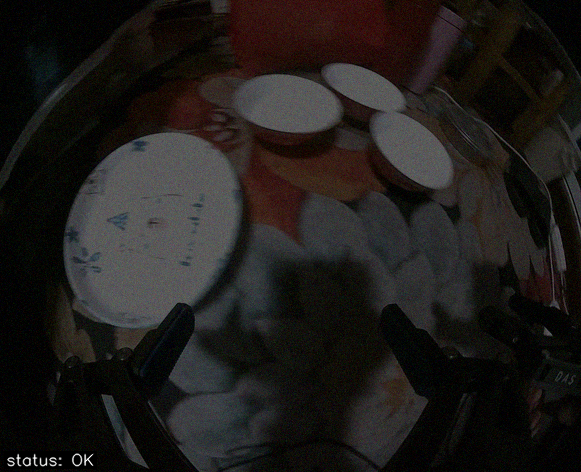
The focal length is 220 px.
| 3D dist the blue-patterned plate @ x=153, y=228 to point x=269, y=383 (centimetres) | 17 |
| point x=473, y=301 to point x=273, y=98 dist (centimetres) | 35 |
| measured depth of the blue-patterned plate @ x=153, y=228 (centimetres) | 18 |
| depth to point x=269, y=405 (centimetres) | 15 |
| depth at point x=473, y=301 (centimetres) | 20 |
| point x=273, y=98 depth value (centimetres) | 23 |
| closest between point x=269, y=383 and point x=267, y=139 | point x=269, y=383 |
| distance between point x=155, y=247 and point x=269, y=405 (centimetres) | 17 |
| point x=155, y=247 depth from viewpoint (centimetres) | 18 |
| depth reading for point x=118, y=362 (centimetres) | 5 |
